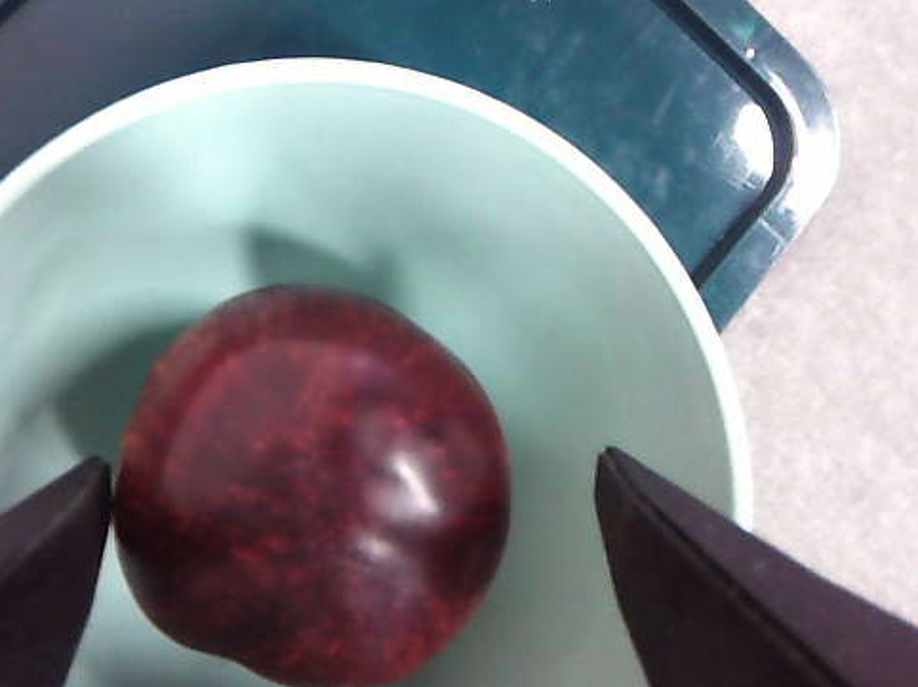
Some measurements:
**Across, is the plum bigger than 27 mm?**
Yes

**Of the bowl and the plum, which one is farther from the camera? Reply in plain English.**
Seen from the camera, of the plum and the bowl the further one is the bowl.

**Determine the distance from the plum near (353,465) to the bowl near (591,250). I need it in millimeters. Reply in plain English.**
distance from the plum to the bowl is roughly 54 mm

